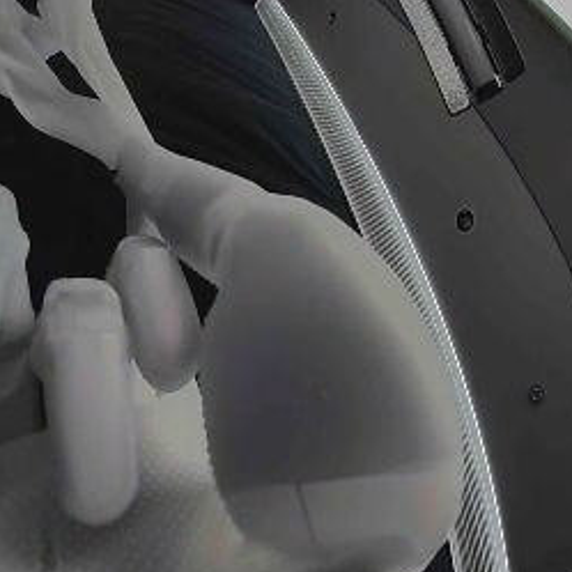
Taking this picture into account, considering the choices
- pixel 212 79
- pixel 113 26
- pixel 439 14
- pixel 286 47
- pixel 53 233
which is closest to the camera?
pixel 439 14

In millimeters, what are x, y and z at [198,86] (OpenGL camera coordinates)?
(-364, 718, -1225)

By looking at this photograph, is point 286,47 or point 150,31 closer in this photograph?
point 150,31

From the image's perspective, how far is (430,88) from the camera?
1357 mm

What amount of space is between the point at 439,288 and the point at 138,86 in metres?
1.46

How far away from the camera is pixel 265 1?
2209mm

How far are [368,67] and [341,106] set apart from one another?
0.829ft

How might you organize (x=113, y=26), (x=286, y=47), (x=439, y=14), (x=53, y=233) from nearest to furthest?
(x=439, y=14)
(x=53, y=233)
(x=113, y=26)
(x=286, y=47)

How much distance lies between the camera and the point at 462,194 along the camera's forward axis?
129.9 centimetres

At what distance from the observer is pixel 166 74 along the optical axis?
110.6cm

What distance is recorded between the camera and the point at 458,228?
132.5cm

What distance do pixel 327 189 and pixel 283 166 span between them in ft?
1.06

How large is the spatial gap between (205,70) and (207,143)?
1.506 ft

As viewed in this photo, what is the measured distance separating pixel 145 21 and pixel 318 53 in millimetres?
1144

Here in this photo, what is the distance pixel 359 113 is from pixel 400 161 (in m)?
0.35

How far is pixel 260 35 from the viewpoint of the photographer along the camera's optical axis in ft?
6.72

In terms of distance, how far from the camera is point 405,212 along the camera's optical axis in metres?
1.51

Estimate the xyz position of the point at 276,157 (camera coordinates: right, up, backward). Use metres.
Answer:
(-0.032, 0.487, -1.429)

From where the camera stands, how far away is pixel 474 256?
1.27 m

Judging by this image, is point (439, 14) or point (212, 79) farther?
point (212, 79)

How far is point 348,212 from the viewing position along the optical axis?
172.5 cm

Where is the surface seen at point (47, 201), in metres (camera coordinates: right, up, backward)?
(-0.582, 0.164, -0.595)

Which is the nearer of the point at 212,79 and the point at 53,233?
the point at 53,233
